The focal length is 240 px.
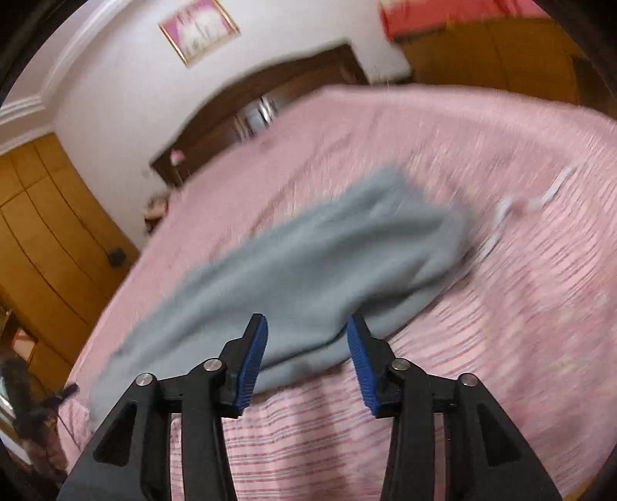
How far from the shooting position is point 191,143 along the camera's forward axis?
1.757m

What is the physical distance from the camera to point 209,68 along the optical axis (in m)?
1.483

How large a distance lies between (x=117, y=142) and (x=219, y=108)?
1181 mm

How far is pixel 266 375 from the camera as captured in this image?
17.1 centimetres

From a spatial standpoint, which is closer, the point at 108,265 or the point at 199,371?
the point at 199,371

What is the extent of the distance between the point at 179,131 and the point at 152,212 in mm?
803

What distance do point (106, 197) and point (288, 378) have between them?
9.561ft

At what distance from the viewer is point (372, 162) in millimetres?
436

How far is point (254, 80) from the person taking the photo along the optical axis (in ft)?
5.140

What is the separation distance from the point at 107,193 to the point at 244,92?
1828 mm

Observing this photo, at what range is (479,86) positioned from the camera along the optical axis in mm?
1058

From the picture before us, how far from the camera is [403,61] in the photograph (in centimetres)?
160.7

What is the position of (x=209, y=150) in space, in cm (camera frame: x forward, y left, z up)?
(180.9, 85.2, 91.5)

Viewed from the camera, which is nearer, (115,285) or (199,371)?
(199,371)

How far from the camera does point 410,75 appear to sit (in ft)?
5.366

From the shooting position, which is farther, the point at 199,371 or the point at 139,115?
the point at 139,115

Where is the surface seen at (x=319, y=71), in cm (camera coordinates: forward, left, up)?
(159.0, -9.6, 157.0)
